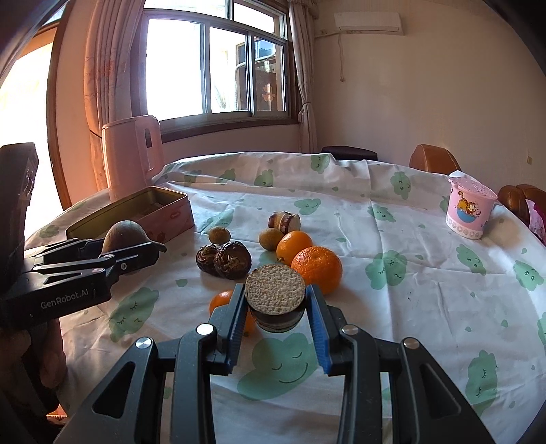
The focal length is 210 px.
I'd like the distance from the camera to point (x=189, y=106). Measure in m. Just the number. Answer: 1.23
camera to point (x=179, y=315) distance pls
Measure in m. Just the number. Answer: 0.16
Seen from the camera, which is farther off, point (x=375, y=130) or point (x=216, y=88)? Answer: point (x=375, y=130)
Please report the distance between the lens and point (x=221, y=80). Measure in m. Just the number. Answer: 1.34
What's the as-the-crow-flies distance from point (x=216, y=88) to point (x=189, y=106), in m? Just the number. Answer: 0.30
